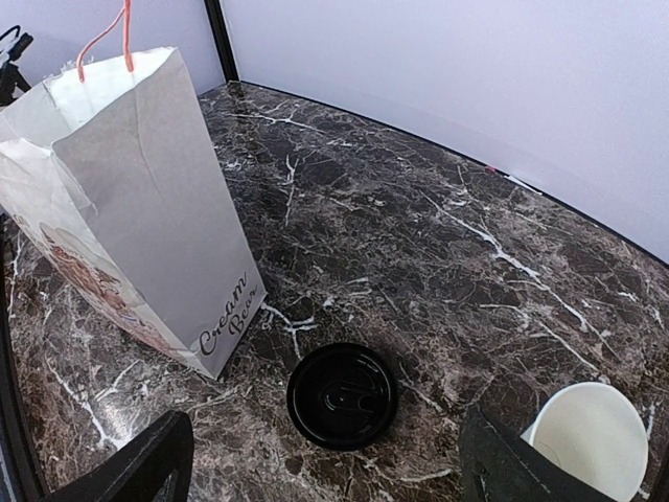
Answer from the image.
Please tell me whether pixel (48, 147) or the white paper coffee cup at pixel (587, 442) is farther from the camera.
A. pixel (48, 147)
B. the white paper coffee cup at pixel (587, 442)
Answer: B.
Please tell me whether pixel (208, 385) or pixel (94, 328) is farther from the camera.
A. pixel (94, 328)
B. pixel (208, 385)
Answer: A.
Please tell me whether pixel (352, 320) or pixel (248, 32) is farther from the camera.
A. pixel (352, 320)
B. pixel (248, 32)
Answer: B.
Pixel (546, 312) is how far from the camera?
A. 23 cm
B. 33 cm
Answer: B.
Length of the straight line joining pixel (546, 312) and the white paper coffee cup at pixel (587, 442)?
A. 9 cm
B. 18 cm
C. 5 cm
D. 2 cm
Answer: B.
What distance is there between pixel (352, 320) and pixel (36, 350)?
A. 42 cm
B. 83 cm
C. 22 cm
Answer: A.
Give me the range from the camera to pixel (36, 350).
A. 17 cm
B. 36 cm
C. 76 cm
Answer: B.
